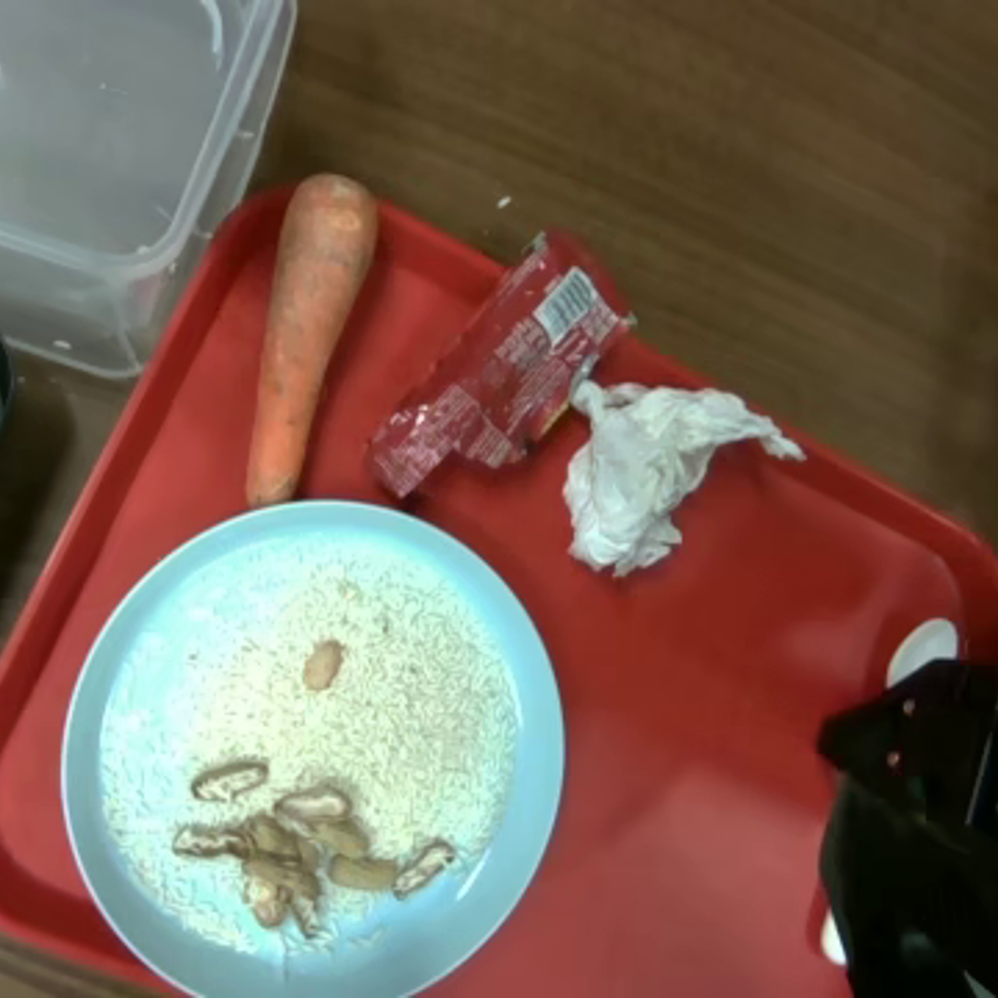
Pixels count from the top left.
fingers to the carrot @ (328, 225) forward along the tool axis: 10.6 inches
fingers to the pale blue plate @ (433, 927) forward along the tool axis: 6.4 inches
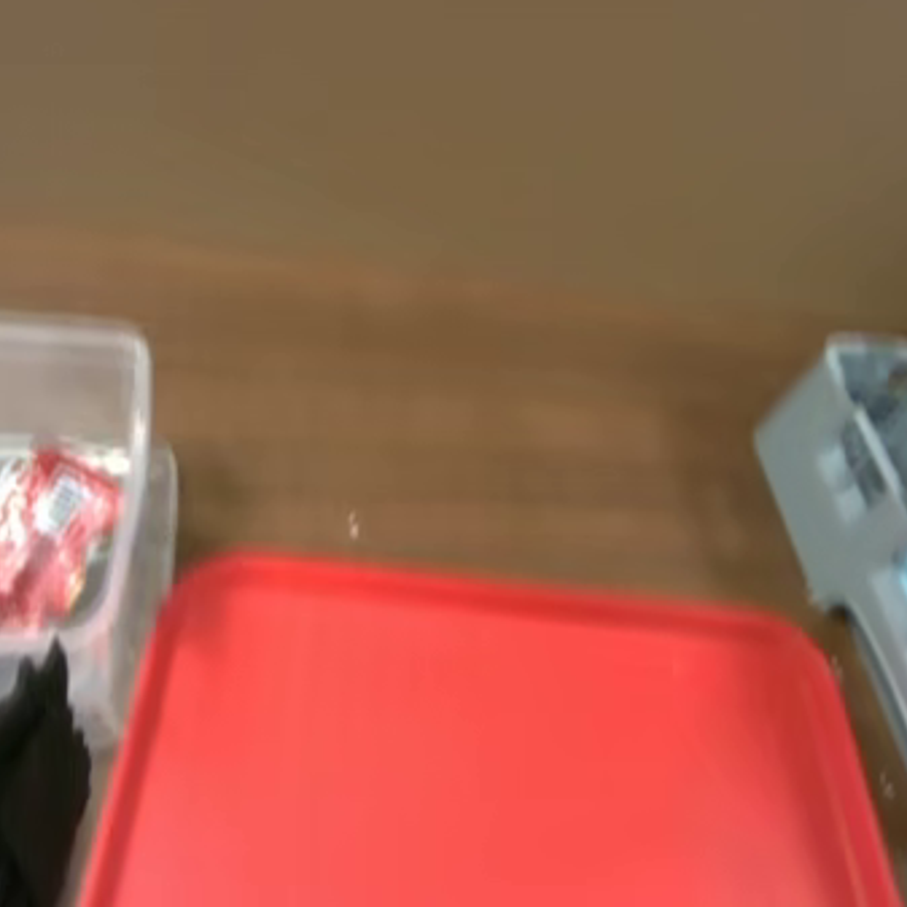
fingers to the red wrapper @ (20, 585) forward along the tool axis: 11.2 inches
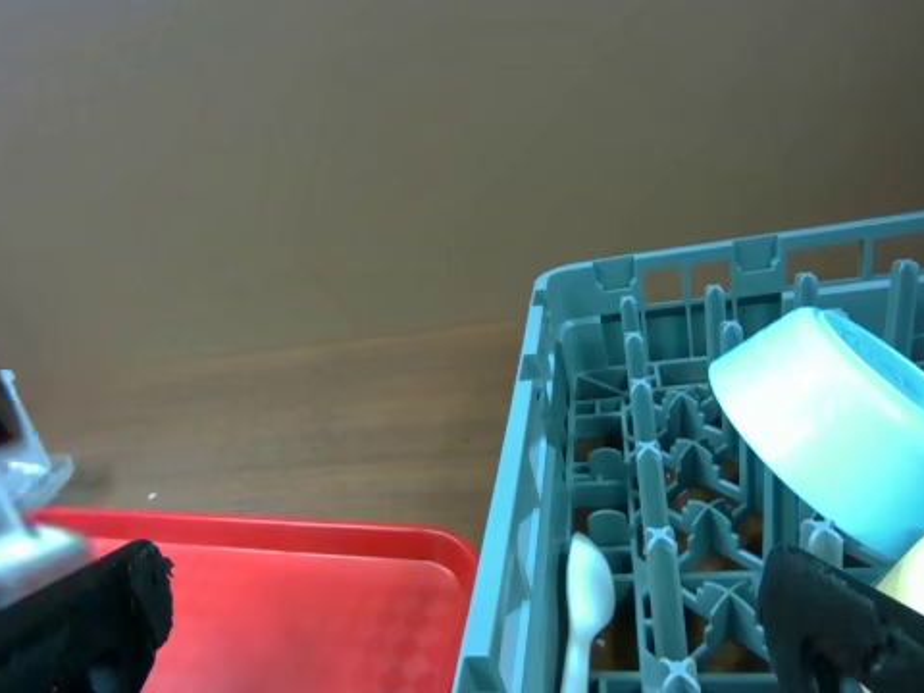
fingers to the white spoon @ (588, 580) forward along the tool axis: 5.3 inches
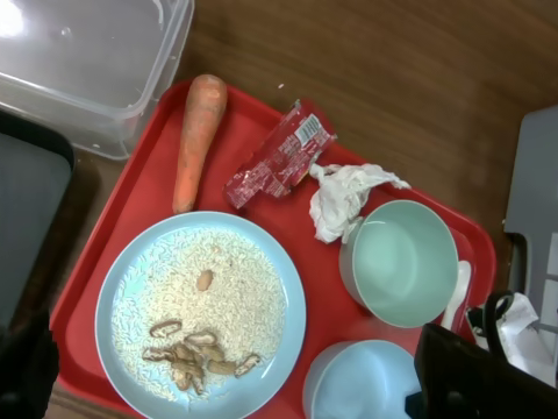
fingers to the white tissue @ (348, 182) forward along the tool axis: 10.7 inches
